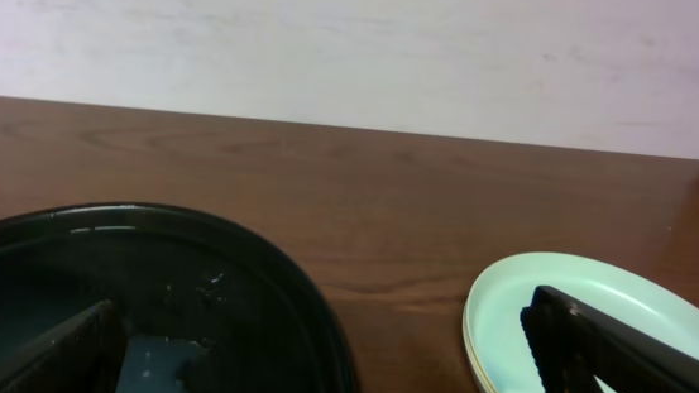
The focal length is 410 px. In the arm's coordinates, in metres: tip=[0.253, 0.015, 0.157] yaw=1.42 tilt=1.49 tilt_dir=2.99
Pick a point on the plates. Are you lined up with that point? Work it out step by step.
Plates: pixel (582, 277)
Spot straight below the gripper: below the picture
Error right in the picture ≈ 0.223 m
Error up in the picture ≈ 0.184 m
Picture right, in the arm's axes = (cos(yaw), sin(yaw)) = (cos(1.42), sin(1.42)) = (0.150, 0.989)
Picture up, in the arm's axes = (-sin(yaw), cos(yaw)) = (-0.989, 0.150)
Move = error right × picture right + error up × picture up = 0.223 × (0.150, 0.989) + 0.184 × (-0.989, 0.150) = (-0.149, 0.248) m
New position = tip + move = (0.253, 0.015) + (-0.149, 0.248) = (0.104, 0.263) m
Distance to move = √((-0.149)² + 0.248²) = 0.289 m
Lined up (within 0.02 m)? 0.289 ≥ 0.02, so no
